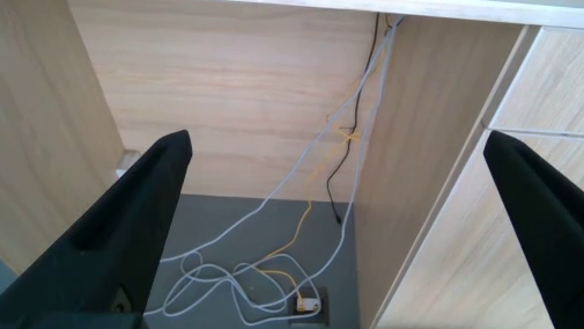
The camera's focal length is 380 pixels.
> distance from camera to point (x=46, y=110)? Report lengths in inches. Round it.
Roughly 35 inches.
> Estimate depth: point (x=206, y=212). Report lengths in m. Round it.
Roughly 1.35 metres.
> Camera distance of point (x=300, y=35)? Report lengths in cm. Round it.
Roughly 93 centimetres.
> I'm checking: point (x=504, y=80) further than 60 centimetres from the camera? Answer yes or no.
No.
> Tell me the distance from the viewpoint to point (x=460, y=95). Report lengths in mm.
Roughly 520 millimetres.
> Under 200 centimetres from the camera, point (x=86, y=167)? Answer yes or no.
Yes.
